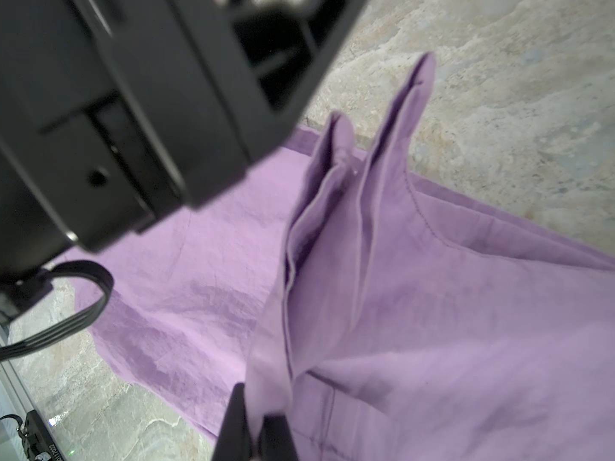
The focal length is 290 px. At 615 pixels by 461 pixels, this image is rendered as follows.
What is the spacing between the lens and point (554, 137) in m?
0.169

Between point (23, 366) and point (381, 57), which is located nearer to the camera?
point (381, 57)

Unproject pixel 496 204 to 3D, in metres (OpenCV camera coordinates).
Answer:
(0.101, -0.013, 0.177)

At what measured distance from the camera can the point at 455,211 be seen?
18.2 cm

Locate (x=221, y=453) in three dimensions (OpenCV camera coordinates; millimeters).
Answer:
(-20, 47, 62)

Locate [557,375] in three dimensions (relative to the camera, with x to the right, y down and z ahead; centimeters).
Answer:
(11.9, 6.6, 16.1)

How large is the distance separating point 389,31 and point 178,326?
260 millimetres

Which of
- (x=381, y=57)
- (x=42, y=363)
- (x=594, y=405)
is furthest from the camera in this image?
(x=42, y=363)

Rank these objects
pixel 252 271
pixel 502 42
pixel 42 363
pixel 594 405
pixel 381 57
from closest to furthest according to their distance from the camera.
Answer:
1. pixel 594 405
2. pixel 502 42
3. pixel 381 57
4. pixel 252 271
5. pixel 42 363

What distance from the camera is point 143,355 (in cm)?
23.6

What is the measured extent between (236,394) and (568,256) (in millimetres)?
174

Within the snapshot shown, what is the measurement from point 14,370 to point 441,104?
2.298ft

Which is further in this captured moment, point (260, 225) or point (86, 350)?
point (86, 350)

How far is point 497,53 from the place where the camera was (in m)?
0.177

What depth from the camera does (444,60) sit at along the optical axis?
7.32 inches

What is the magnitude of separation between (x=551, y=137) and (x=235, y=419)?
7.59 inches

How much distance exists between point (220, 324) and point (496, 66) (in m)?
0.236

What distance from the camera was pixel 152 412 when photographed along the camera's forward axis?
0.284 meters

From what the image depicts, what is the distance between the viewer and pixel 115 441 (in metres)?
0.307

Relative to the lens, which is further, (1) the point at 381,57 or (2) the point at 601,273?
(1) the point at 381,57

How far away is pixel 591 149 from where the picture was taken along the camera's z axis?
6.46 inches

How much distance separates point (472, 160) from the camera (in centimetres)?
18.1

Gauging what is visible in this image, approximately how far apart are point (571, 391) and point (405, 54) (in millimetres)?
189
